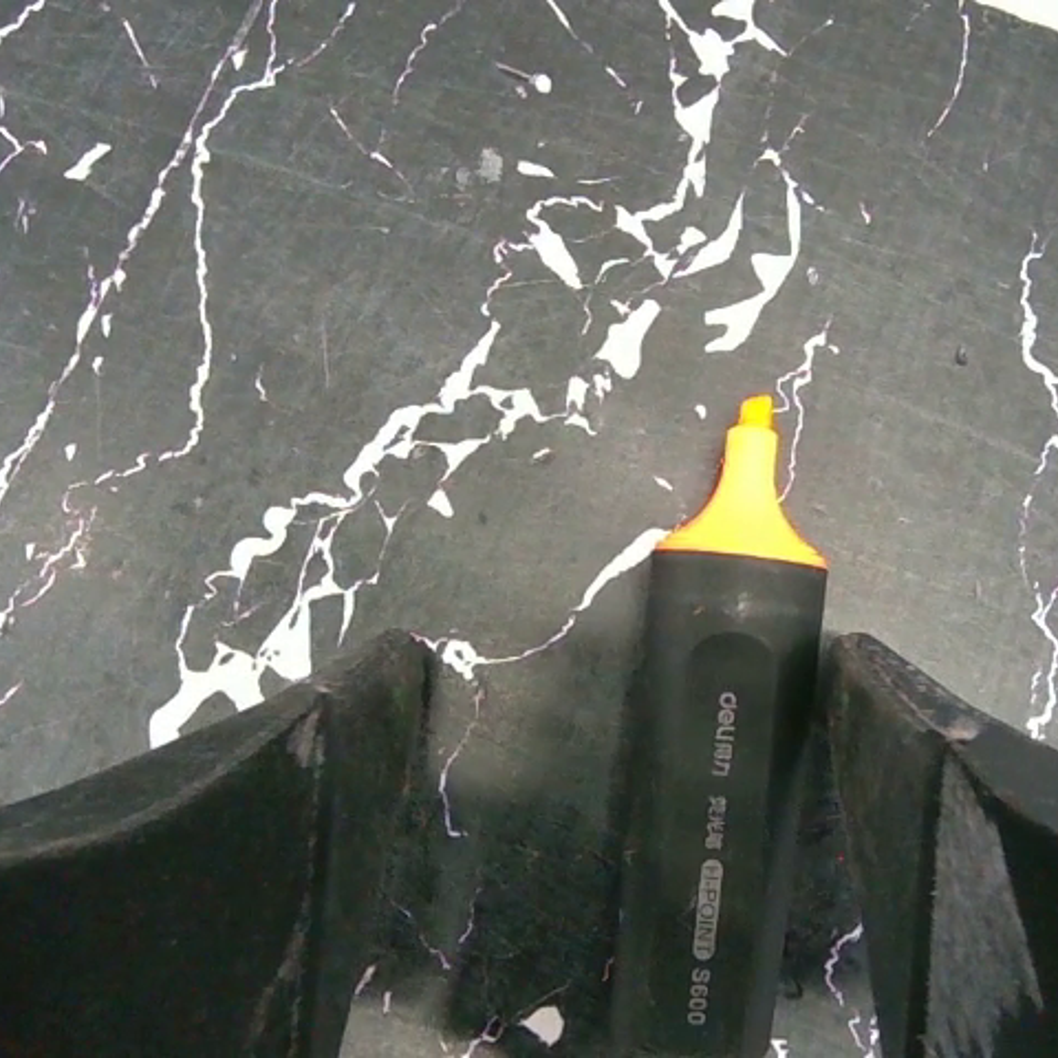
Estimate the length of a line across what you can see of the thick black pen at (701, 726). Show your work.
Actual size ≈ 2.8 cm
Opposite edges: (631, 717), (810, 741)
Size in pixels = √((810 − 631)² + (741 − 717)²) = 181 px
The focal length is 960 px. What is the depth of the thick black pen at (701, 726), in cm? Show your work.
Distance from the camera = focal length × actual size / size in pixels = 960 × 2.8 / 181 = 14.9 cm
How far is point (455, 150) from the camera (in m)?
0.169
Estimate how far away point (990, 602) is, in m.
0.160
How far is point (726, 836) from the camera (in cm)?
13.6
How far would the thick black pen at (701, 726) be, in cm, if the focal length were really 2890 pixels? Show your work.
Distance from the camera = focal length × actual size / size in pixels = 2890 × 2.8 / 181 = 44.7 cm
